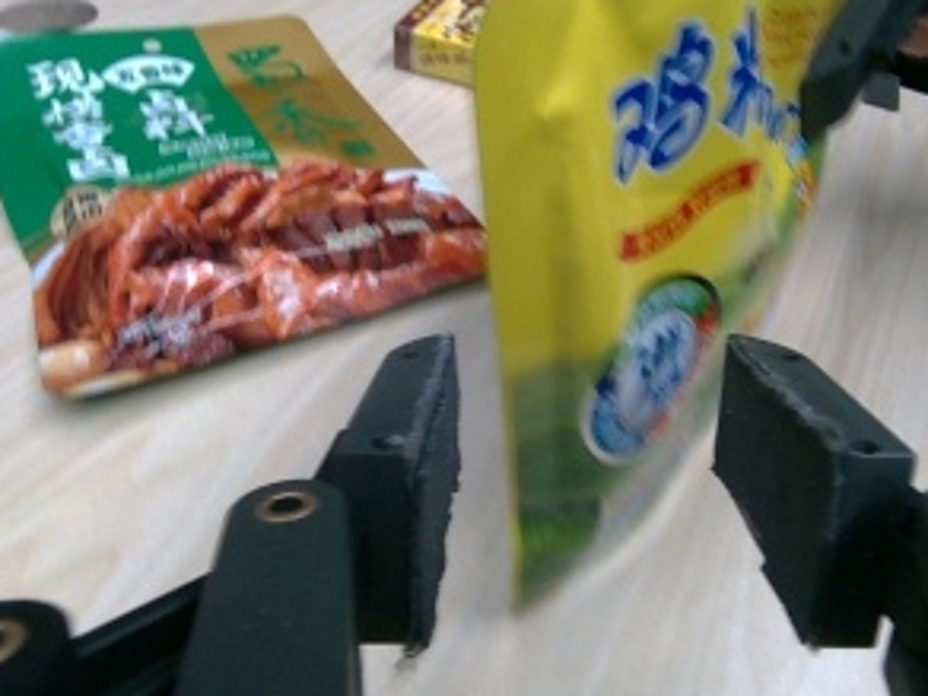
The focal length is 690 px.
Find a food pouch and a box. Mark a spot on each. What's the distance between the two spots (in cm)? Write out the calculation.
Food pouch: pixel (233, 217), depth ≈ 26.4 cm
Box: pixel (440, 27), depth ≈ 37.0 cm
Difference across the image ≈ 13.9 cm
Depth difference = 37.0 - 26.4 = 10.6 cm
Total distance = √(difference across the image² + depth difference²) = √(13.9² + 10.6²) = 17.5 cm
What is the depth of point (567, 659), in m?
0.180
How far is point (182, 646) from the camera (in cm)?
6.3
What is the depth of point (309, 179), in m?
0.290
